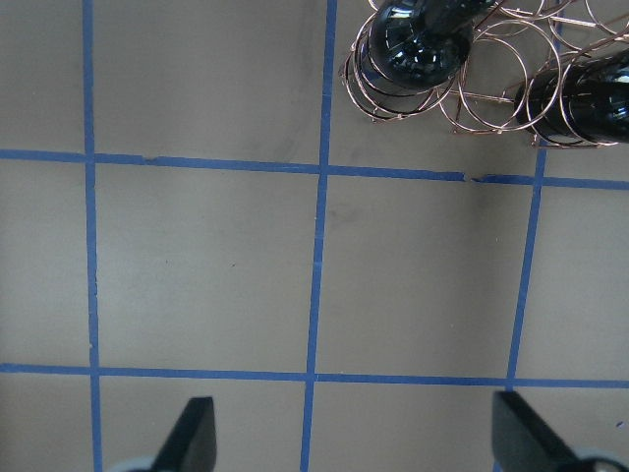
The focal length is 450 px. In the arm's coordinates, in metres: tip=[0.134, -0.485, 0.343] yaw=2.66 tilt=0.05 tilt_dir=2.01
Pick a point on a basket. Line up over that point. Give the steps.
Basket: pixel (491, 97)
Going straight down, the gripper lands at: (316, 251)
Error right in the image ≈ 0.185 m
Error up in the image ≈ 0.161 m
Image right, in the arm's axes = (cos(yaw), sin(yaw)) = (cos(2.66), sin(2.66)) = (-0.886, 0.463)
Image up, in the arm's axes = (-sin(yaw), cos(yaw)) = (-0.463, -0.886)
Move = error right · image right + error up · image up = 0.185 · (-0.886, 0.463) + 0.161 · (-0.463, -0.886) = (-0.238, -0.057) m
Goal = tip + move = (0.134, -0.485) + (-0.238, -0.057) = (-0.104, -0.542) m
Distance to move = √((-0.238)² + (-0.057)²) = 0.245 m
Lined up before the move (within 0.02 m)? 0.245 ≥ 0.02, so no
